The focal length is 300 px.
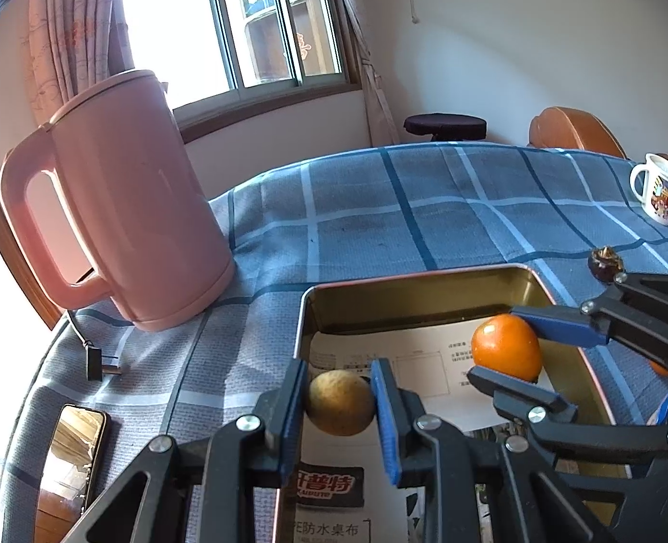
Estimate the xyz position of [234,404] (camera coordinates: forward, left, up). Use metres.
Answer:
(0.168, 0.064, -0.084)

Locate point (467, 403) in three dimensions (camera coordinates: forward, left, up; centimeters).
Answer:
(14.4, -7.7, -7.4)

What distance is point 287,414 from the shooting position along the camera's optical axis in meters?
0.081

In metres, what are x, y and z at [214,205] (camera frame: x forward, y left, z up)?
(0.372, 0.163, 0.092)

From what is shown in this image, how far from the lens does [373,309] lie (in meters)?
0.190

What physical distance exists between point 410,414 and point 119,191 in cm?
24.7

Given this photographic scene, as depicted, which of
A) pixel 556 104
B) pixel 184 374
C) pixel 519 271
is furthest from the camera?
pixel 556 104

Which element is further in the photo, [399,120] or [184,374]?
[399,120]

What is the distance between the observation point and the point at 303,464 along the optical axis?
0.406ft

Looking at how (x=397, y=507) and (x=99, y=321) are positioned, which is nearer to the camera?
(x=397, y=507)

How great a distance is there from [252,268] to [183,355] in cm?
11.8

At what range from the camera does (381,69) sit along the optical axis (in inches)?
81.27

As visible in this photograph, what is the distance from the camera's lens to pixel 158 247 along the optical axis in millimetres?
220

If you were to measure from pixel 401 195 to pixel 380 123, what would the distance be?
2145 millimetres

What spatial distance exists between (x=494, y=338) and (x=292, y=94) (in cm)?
161.9

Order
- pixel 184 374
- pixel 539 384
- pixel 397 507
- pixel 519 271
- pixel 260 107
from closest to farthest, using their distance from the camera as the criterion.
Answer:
pixel 397 507, pixel 539 384, pixel 519 271, pixel 184 374, pixel 260 107

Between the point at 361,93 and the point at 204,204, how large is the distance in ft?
7.269

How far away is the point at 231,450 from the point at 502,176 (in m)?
0.396

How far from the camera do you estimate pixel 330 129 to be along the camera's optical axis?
174.5 centimetres

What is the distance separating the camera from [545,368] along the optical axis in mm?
142

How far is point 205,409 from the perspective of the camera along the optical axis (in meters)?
0.164

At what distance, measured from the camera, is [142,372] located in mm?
197

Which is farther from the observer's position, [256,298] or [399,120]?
[399,120]
